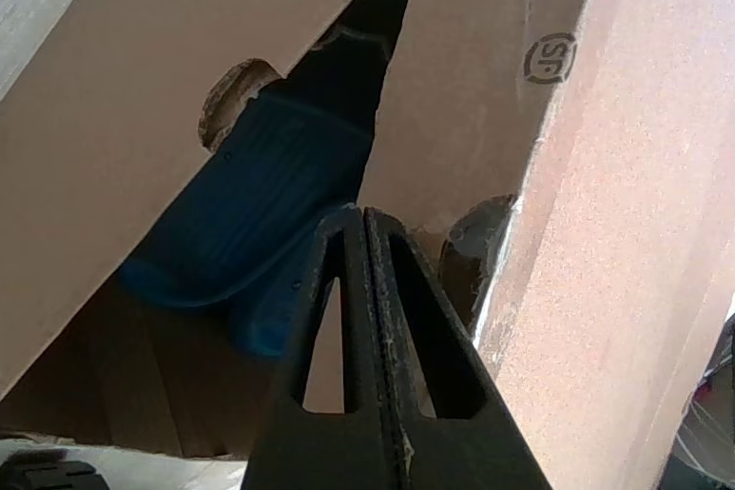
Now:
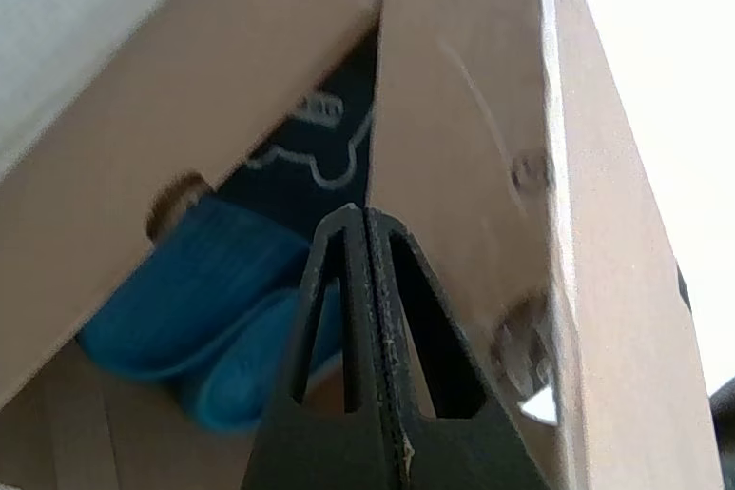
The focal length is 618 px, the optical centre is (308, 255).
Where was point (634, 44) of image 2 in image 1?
out of view
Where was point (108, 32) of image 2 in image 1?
out of view
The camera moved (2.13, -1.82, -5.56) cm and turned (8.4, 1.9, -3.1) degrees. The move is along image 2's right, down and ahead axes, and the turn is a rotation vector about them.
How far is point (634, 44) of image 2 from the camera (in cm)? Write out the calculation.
In image 1: out of view, so can't triangulate
Depth by eye: about 42.5 cm
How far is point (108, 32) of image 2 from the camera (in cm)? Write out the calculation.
In image 1: out of view, so can't triangulate
Depth by eye: about 26.8 cm
